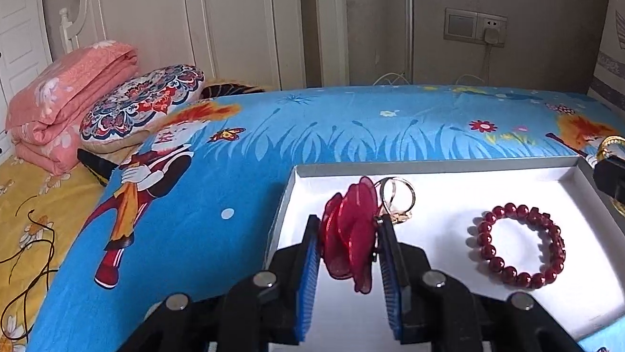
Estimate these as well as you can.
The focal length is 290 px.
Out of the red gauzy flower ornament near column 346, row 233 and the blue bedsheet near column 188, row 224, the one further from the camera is the blue bedsheet.
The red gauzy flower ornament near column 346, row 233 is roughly 2.0 cm across.
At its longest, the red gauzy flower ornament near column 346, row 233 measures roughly 3.7 cm.
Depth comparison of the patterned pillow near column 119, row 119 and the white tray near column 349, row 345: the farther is the patterned pillow.
